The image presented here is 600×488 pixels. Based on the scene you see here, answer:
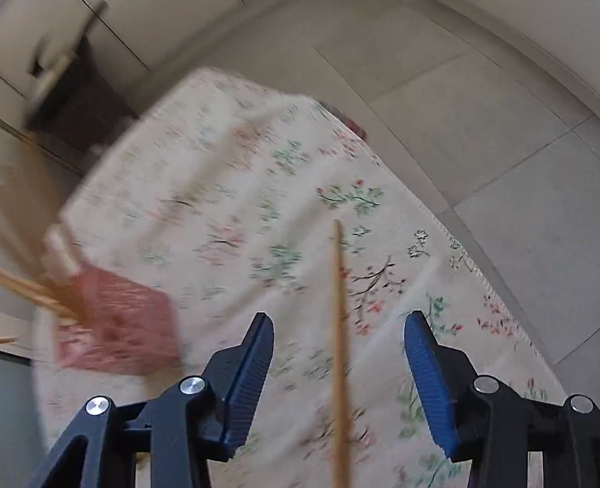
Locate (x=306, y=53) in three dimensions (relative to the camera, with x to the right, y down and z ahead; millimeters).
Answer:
(6, -505, 791)

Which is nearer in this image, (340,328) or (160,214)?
(340,328)

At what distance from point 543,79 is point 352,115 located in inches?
16.58

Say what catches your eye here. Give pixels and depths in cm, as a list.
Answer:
- loose wooden chopstick (341, 369): 22.4 cm
- pink basket (119, 326): 23.3 cm
- floral tablecloth (236, 206): 31.8 cm

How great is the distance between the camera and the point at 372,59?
0.69 m

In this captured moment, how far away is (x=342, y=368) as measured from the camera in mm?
223

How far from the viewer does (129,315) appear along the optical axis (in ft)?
0.82

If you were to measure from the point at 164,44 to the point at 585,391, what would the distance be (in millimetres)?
1405

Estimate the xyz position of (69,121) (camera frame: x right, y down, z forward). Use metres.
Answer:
(-0.675, -0.340, 0.747)

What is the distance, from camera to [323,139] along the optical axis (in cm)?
30.5

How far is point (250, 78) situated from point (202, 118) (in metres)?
0.55

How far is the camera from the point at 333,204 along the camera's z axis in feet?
0.89

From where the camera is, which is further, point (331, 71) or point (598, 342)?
point (331, 71)

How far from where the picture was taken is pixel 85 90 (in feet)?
2.39

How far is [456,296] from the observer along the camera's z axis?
0.21m

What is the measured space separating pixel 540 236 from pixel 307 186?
380mm

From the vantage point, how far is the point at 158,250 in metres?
0.34
